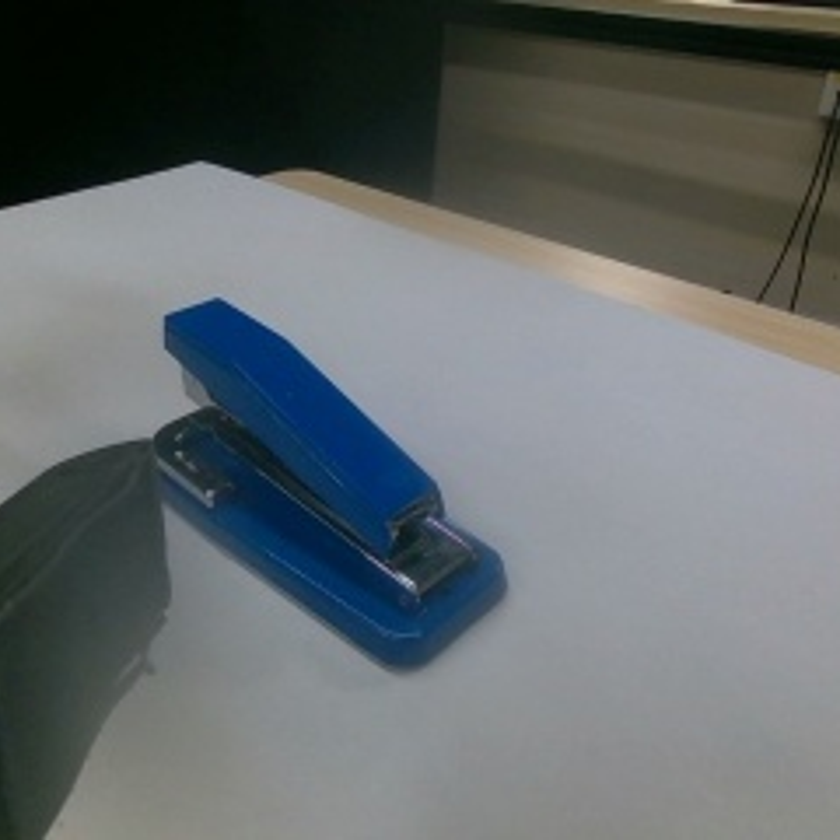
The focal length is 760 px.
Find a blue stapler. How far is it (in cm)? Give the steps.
Position in the image: (295, 481)
Endpoints: (238, 556), (367, 422)
Size in the image = √((367 - 238)² + (556 - 422)²) = 186 px
Physical size ≈ 5.9 cm
Depth = focal length · physical size / size in the image = 760 · 5.9 / 186 = 24.1 cm
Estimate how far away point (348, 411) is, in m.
0.230
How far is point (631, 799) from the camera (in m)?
0.178
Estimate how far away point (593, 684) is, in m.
0.205
